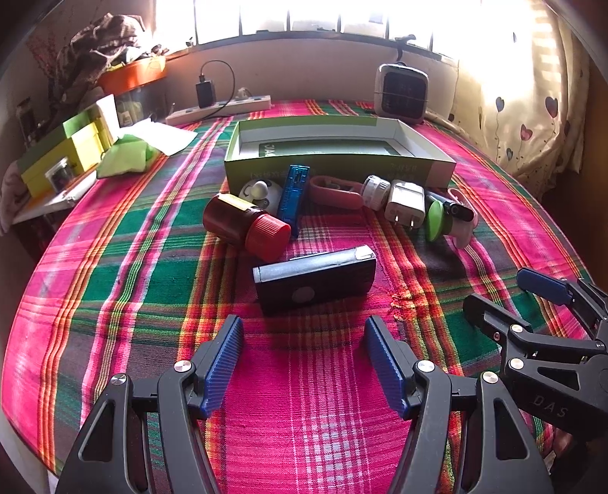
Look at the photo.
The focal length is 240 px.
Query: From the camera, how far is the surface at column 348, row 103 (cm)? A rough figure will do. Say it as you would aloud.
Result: Fifty-five centimetres.
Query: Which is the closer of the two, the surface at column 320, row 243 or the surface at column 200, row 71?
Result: The surface at column 320, row 243.
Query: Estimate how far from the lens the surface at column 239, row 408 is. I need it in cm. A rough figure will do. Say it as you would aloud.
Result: Nine centimetres.
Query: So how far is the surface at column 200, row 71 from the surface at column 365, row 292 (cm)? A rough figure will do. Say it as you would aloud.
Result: Seventy-six centimetres.
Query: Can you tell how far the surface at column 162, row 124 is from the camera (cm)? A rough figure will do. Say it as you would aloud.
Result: Thirty-two centimetres.
